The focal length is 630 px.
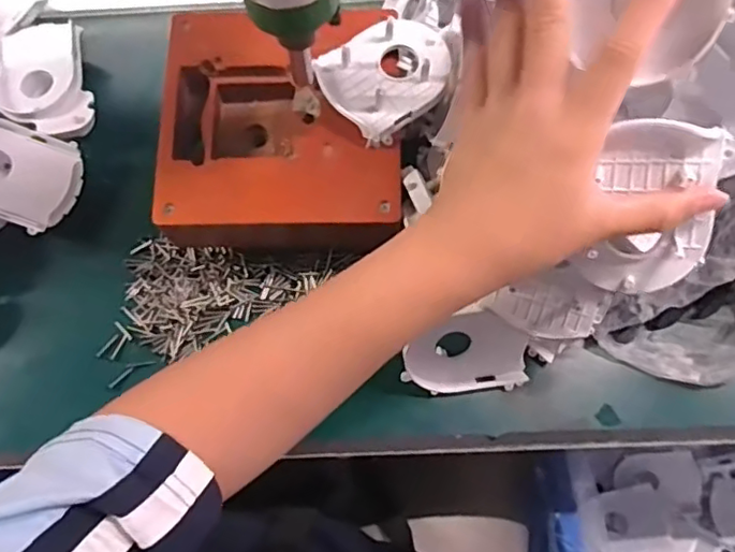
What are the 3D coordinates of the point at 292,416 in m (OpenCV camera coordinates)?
(-0.038, 0.071, 0.313)

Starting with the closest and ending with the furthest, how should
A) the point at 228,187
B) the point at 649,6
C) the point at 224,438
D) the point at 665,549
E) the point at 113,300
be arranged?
1. the point at 649,6
2. the point at 224,438
3. the point at 228,187
4. the point at 113,300
5. the point at 665,549

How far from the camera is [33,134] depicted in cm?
43.9

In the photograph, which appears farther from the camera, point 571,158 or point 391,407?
point 391,407

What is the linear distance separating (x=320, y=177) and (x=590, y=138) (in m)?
0.18

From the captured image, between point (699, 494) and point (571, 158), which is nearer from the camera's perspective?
point (571, 158)

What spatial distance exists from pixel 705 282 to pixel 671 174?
0.490ft

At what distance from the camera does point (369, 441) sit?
0.41 meters

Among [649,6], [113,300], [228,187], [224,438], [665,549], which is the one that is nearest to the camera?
[649,6]

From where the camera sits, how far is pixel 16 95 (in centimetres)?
44.7

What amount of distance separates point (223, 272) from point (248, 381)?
0.494 feet

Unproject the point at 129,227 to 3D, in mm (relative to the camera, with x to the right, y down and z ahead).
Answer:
(-170, -34, 447)

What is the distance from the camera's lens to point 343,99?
0.39m

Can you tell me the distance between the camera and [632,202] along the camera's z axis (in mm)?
275

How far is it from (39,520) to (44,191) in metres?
0.25

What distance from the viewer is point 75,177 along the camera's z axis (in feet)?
1.43

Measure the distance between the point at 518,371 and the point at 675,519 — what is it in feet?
1.23

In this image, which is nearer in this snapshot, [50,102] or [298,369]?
[298,369]

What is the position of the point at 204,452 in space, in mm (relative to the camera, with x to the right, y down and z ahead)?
(-77, 83, 292)

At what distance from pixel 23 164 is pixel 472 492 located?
468mm

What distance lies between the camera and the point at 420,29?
40.0 centimetres

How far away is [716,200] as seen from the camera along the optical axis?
0.28 m

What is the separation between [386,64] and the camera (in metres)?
0.40
